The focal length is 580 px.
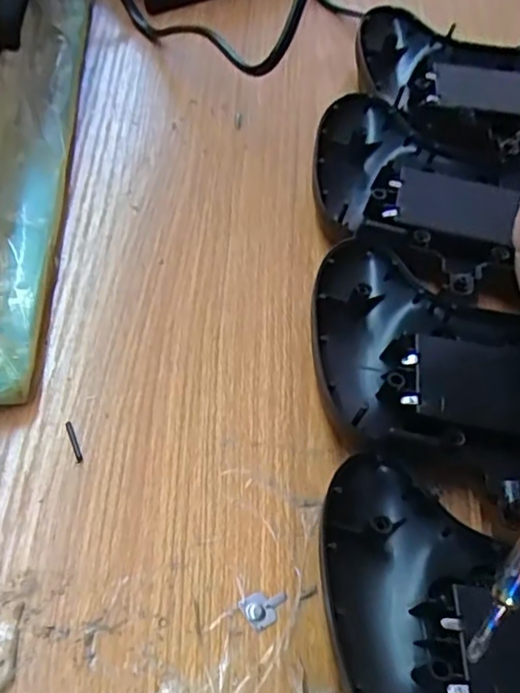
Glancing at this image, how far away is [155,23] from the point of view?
1.129 feet

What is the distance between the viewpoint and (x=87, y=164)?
0.887ft

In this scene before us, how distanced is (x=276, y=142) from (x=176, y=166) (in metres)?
0.05

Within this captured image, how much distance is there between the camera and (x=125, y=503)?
0.17 meters

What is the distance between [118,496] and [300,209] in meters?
0.15

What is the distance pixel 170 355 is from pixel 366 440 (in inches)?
2.98

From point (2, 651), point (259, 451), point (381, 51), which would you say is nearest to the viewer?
point (2, 651)

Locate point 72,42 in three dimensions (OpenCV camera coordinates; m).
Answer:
(-0.093, -0.138, 0.307)

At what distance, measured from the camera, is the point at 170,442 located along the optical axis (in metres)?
0.19

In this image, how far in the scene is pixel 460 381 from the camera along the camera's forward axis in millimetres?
216

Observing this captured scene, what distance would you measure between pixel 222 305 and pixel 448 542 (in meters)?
0.12

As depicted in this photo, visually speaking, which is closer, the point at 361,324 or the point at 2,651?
the point at 2,651

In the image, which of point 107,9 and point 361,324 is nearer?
point 361,324

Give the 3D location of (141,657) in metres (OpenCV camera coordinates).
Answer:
(-0.032, 0.087, 0.143)

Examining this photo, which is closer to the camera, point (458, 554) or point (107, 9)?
point (458, 554)

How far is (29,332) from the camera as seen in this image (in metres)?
0.19

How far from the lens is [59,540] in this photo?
0.16 m

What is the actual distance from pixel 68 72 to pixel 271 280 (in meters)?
0.14

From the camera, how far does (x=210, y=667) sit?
0.14 m

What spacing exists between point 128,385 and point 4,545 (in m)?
0.07

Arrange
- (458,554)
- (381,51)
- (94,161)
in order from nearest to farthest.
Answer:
1. (458,554)
2. (94,161)
3. (381,51)

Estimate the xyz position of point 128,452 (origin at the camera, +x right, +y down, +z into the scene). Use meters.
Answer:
(-0.044, 0.036, 0.184)

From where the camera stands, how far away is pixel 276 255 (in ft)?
0.84
